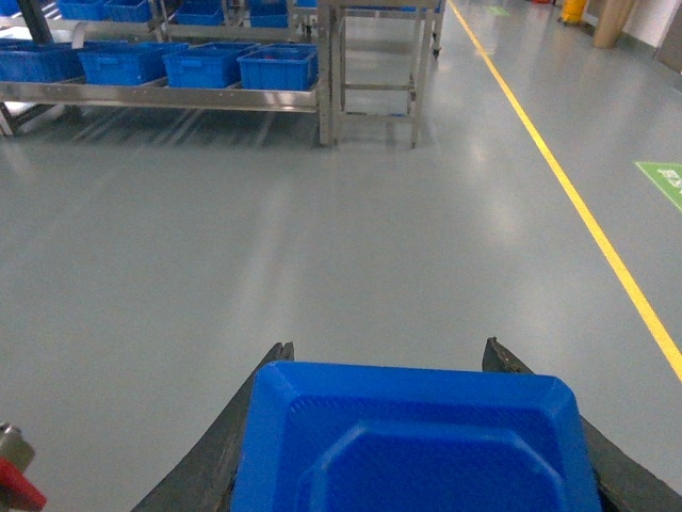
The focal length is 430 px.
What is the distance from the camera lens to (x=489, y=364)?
0.108m

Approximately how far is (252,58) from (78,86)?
0.933 metres

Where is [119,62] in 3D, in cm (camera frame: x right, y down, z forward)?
(-122.5, -108.4, 227.3)

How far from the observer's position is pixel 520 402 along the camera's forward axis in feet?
0.207

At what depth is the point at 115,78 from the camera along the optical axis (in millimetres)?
2311

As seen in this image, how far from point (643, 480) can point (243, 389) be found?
0.066 m

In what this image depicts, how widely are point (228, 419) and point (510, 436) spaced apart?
1.71 inches

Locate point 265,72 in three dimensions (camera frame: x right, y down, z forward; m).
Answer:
(-0.441, -1.010, 2.229)

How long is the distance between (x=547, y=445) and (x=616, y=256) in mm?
2070

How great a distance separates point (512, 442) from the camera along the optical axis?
0.057 m

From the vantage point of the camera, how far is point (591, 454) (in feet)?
0.211

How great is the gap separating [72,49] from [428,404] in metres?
3.015

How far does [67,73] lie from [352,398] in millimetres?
2982

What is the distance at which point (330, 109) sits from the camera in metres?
2.462

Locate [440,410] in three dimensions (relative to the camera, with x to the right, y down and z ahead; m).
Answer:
(0.013, 0.021, 0.062)

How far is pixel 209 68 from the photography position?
2265 mm

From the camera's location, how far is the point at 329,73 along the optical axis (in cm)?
232.1

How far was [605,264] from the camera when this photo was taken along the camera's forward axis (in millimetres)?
1774
